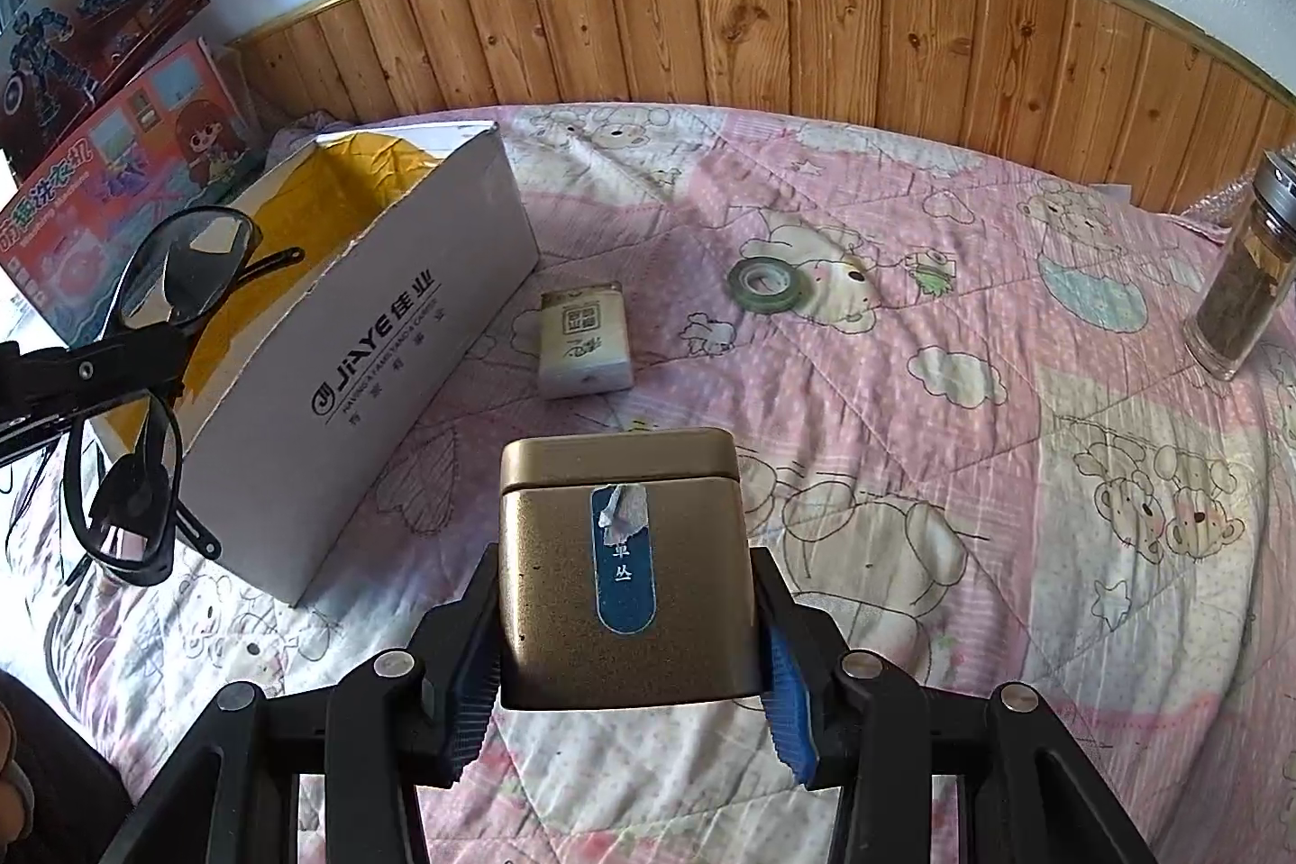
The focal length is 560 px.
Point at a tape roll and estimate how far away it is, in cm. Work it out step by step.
Location: (768, 281)
Edges: (726, 282), (809, 289)
Apparent size = √((809 − 726)² + (289 − 282)²) = 83 px
True size ≈ 5.6 cm
Distance from the camera = focal length × true size ÷ apparent size = 560 × 5.6 ÷ 83 = 37.8 cm
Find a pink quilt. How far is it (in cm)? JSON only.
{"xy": [989, 524], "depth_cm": 23.7}
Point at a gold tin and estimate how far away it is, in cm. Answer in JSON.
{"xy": [628, 570], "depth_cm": 9.2}
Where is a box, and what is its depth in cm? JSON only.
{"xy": [376, 382], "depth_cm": 29.0}
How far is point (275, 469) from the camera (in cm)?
23.7
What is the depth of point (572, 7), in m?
0.480
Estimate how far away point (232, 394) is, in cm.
20.3
